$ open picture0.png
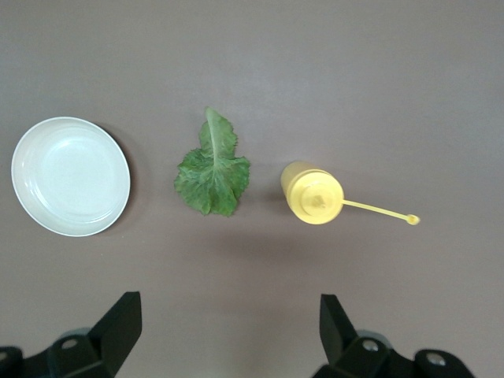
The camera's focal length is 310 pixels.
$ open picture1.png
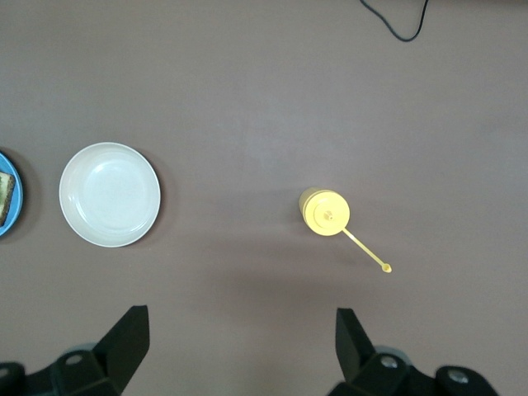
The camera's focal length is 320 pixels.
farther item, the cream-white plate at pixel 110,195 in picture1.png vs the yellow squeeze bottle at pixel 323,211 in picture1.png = cream-white plate
